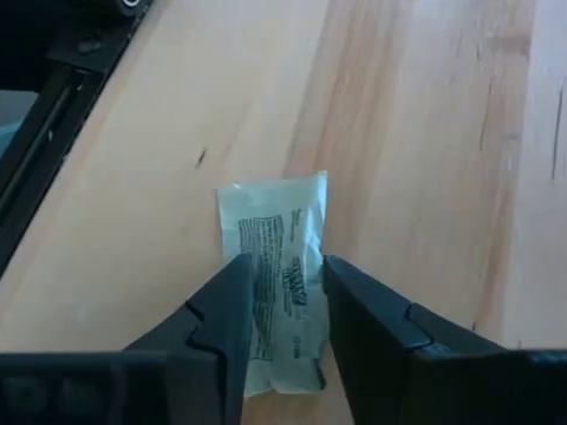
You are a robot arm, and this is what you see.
- how far till the fingertips are even with the spot seen at <38, 165>
(in inches) Just the number.
= 0.8
- Please report the left/right offset of the spot seen at <38, 165> from the gripper. (in inches)
= 3.1 left
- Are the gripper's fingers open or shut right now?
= The gripper is partly open, with a gap between its fingers.
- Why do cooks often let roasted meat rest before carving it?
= To help it keep its juices
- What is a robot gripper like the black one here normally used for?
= Grasping and moving objects
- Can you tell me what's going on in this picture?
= A black two-fingered gripper is positioned over a small pale packet with dark printing, lying on a light wooden surface.
- In the robot's wrist image, does the tool tip move up or down to aim at the spot seen at <38, 165>?
= up
